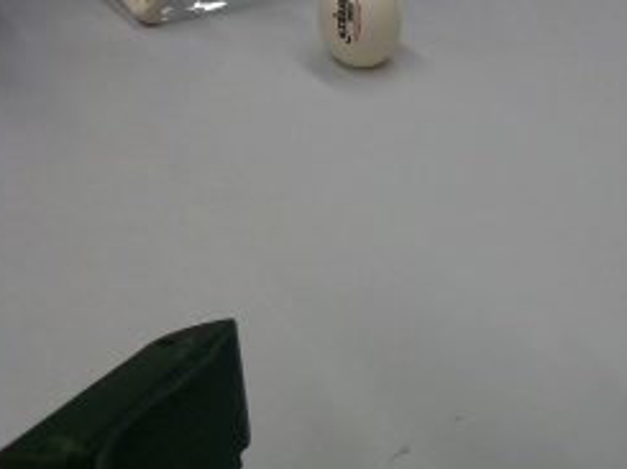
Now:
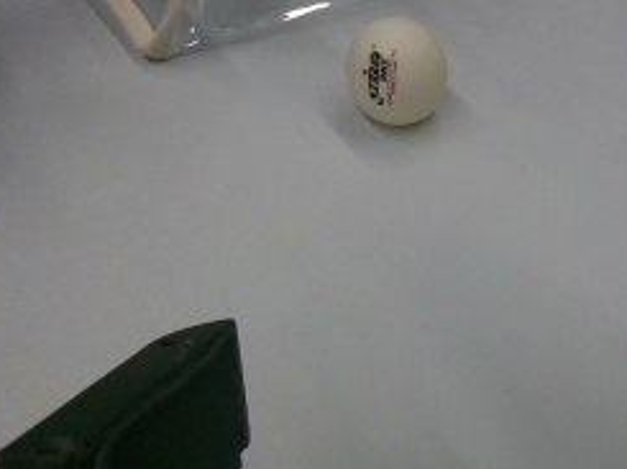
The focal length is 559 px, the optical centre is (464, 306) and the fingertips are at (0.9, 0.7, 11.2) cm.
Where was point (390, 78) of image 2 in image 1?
[356, 19]
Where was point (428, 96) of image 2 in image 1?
[387, 39]
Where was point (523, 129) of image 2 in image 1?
[467, 70]
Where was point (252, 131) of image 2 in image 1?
[238, 72]
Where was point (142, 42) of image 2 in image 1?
[136, 9]
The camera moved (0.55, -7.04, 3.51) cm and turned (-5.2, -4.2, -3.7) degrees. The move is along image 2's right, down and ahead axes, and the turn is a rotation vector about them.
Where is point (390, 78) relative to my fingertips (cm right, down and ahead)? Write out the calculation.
Match in image 1: (356, 19)
Lens distortion: small
Without the rotation = (356, 19) rotated by (5.2, 4.2, 3.7) degrees = (415, -50)
Shift in y = -50 - 78 = -128 px
Pixels from centre = -50 - 306 = -356 px
Depth = (focal length · move down - pixels from centre · move ahead) / shift = (559 · (-7.04) - (-356) · 3.51) / (-128) = (-3935.36 - (-1249.56)) / (-128) = -2685.8 / (-128) = 21.0 cm
Right of the camera = (x - centre x) · depth / focal length = (390 - 464) · 21.0 / 559 = -2.8 cm
Down from the camera = (y - centre y) · depth / focal length = (78 - 306) · 21.0 / 559 = -8.6 cm
From the fingertips = (right, down, depth) - fingertips = (-2.8, -8.6, 21.0) - (0.9, 0.7, 11.2) = (-3.7, -9.3, 9.8) cm
If I closed now, would that point be between the fingertips? no
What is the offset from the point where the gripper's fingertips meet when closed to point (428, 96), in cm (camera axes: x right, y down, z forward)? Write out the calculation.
Match in image 1: (387, 39)
Lens distortion: small
Without the rotation = (387, 39) rotated by (5.2, 4.2, 3.7) degrees = (445, -28)
Shift in y = -28 - 96 = -124 px
Pixels from centre = -28 - 306 = -334 px
Depth = (focal length · move down - pixels from centre · move ahead) / shift = (559 · (-7.04) - (-334) · 3.51) / (-124) = (-3935.36 - (-1172.34)) / (-124) = -2763.02 / (-124) = 22.3 cm
Right of the camera = (x - centre x) · depth / focal length = (428 - 464) · 22.3 / 559 = -1.4 cm
Down from the camera = (y - centre y) · depth / focal length = (96 - 306) · 22.3 / 559 = -8.4 cm
From the fingertips = (right, down, depth) - fingertips = (-1.4, -8.4, 22.3) - (0.9, 0.7, 11.2) = (-2.3, -9.1, 11.1) cm
If I closed now, would that point be between the fingertips? no
